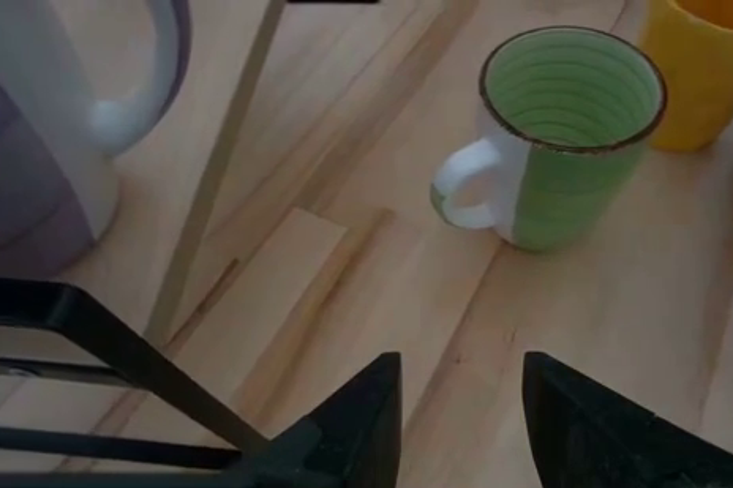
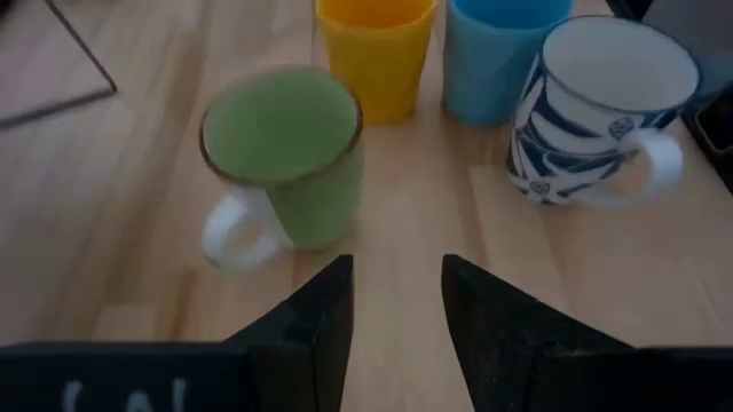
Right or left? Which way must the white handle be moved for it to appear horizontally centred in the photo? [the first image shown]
Right.
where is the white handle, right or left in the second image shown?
Right.
